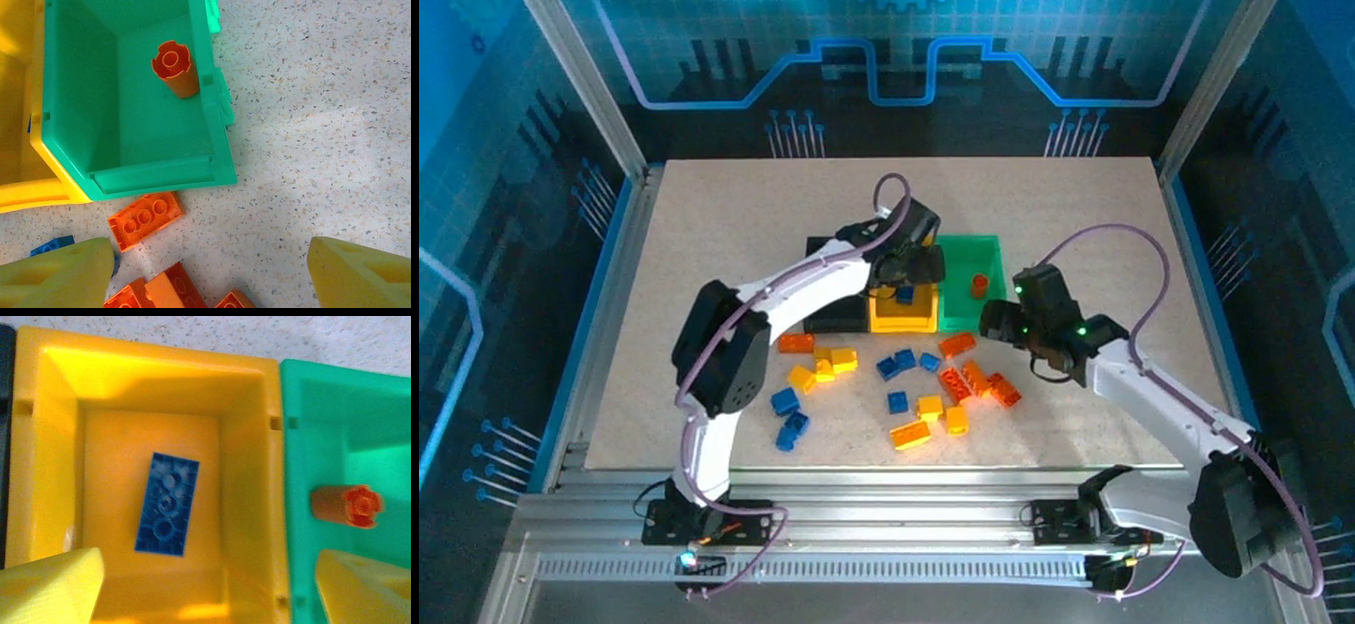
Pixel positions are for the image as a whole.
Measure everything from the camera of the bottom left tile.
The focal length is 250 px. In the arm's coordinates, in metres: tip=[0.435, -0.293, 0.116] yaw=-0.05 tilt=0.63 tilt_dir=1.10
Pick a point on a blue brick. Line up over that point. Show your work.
Blue brick: pixel (167, 504)
Spot straight below the gripper: (177, 533)
Gap right in the picture ≈ -0.007 m
Gap up in the picture ≈ 0.018 m
Picture right, in the arm's axes = (cos(yaw), sin(yaw)) = (cos(-0.05), sin(-0.05)) = (0.999, -0.050)
Picture up, in the arm's axes = (-sin(yaw), cos(yaw)) = (0.050, 0.999)
Move = gap right × picture right + gap up × picture up = -0.007 × (0.999, -0.050) + 0.018 × (0.050, 0.999) = (-0.006, 0.018) m
New position = tip + move = (0.435, -0.293) + (-0.006, 0.018) = (0.429, -0.275) m
Length of the move = √((-0.006)² + 0.018²) = 0.019 m
Lined up before the move (within 0.02 m)? 0.019 < 0.02, so yes
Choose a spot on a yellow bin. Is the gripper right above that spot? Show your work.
Yellow bin: pixel (38, 444)
Spot straight below the gripper: (177, 533)
Gap right in the picture ≈ -0.066 m
Gap up in the picture ≈ 0.045 m
Picture right, in the arm's axes = (cos(yaw), sin(yaw)) = (cos(-0.05), sin(-0.05)) = (0.999, -0.050)
Picture up, in the arm's axes = (-sin(yaw), cos(yaw)) = (0.050, 0.999)
Move = gap right × picture right + gap up × picture up = -0.066 × (0.999, -0.050) + 0.045 × (0.050, 0.999) = (-0.064, 0.048) m
New position = tip + move = (0.435, -0.293) + (-0.064, 0.048) = (0.371, -0.245) m
Length of the move = √((-0.064)² + 0.048²) = 0.080 m
Lined up (within 0.02 m)? 0.080 ≥ 0.02, so no
